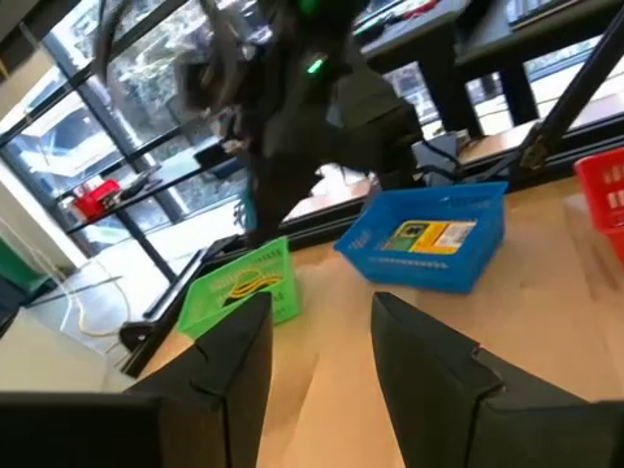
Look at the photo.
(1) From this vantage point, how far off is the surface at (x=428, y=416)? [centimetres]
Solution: 7.5 cm
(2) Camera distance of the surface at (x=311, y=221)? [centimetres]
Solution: 66.3 cm
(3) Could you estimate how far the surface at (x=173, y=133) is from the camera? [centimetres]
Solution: 357.5 cm
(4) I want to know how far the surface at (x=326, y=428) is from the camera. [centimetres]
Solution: 34.7 cm
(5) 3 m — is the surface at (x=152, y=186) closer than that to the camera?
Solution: yes
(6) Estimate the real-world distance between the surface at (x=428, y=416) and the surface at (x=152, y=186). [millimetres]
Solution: 2359 mm
